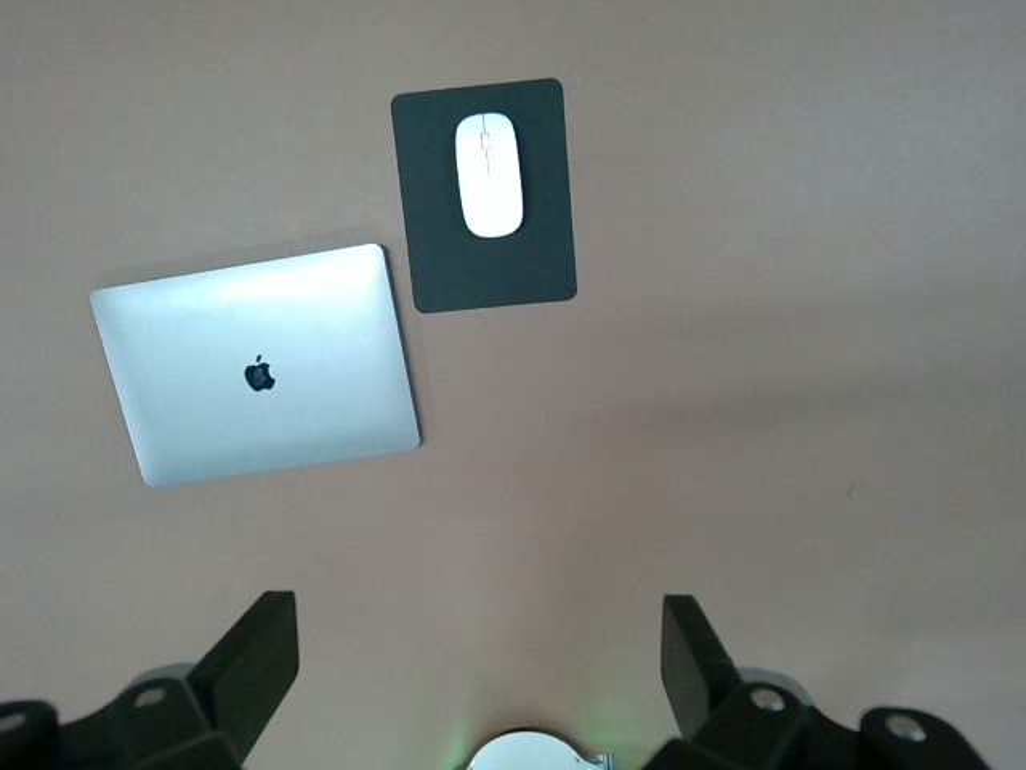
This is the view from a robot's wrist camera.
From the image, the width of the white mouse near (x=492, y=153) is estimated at 5.9 centimetres.
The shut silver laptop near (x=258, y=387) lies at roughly 64.1 centimetres from the camera.
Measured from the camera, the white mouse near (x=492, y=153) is 57.9 centimetres away.
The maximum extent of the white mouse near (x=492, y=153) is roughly 11.2 centimetres.
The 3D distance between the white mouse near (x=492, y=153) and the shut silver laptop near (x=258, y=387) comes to 33.4 centimetres.
